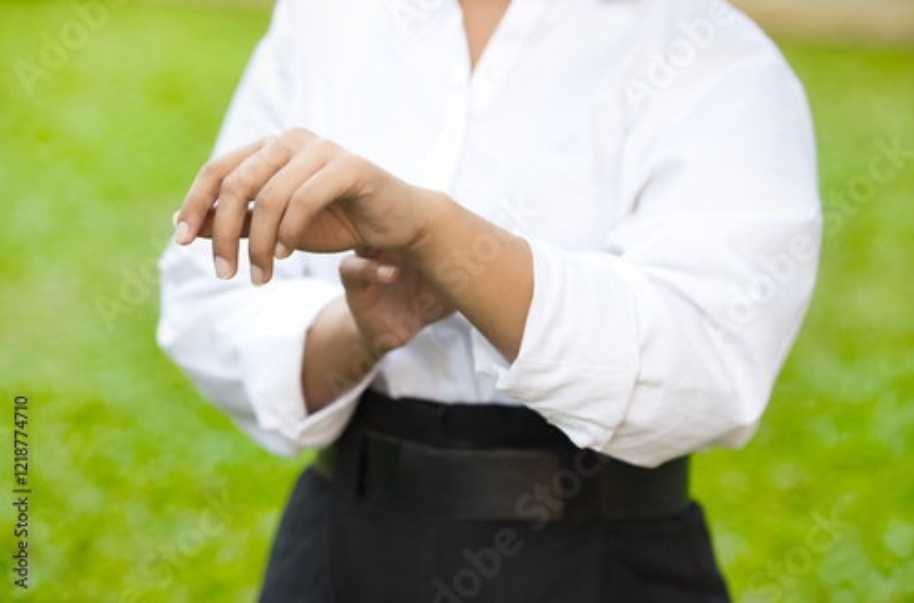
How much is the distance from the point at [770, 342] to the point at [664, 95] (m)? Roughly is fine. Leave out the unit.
0.2

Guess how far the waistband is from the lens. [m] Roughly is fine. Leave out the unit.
1.5

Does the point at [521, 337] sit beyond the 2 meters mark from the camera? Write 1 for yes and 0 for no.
0

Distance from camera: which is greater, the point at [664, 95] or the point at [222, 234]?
point at [664, 95]

